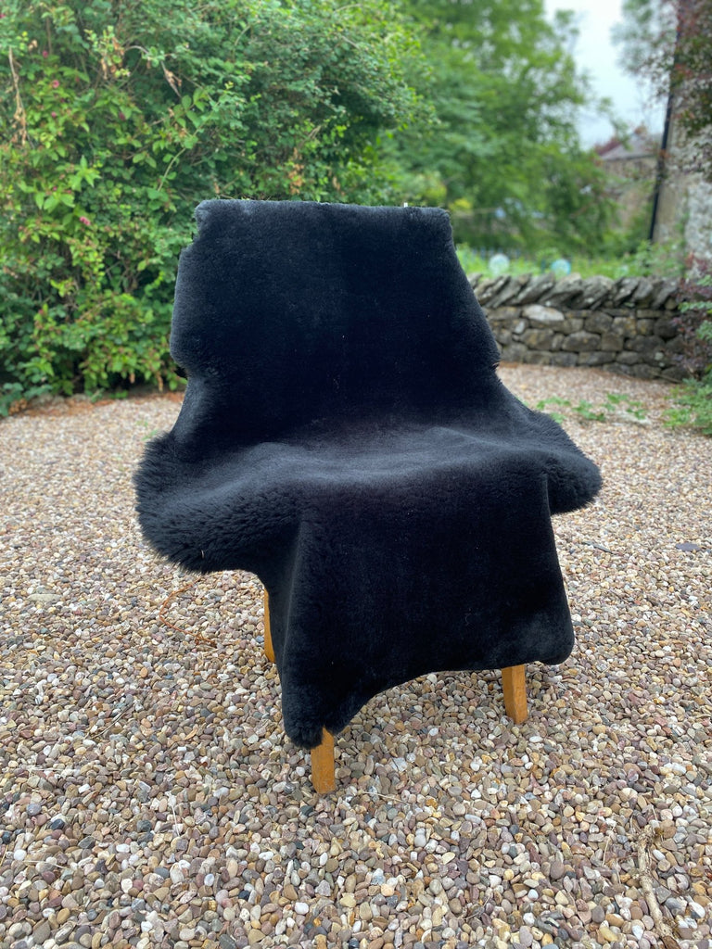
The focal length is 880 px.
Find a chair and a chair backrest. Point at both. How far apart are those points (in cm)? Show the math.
Chair: pixel (358, 457), depth ≈ 130.8 cm
Chair backrest: pixel (324, 320), depth ≈ 143.9 cm
Gap in the image plane ≈ 23.3 cm
Depth gap = 143.9 - 130.8 = 13.1 cm
Total distance = √(gap in the image plane² + depth gap²) = √(23.3² + 13.1²) = 26.7 cm
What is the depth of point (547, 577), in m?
1.230
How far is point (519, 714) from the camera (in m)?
1.298
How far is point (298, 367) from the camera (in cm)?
141.6
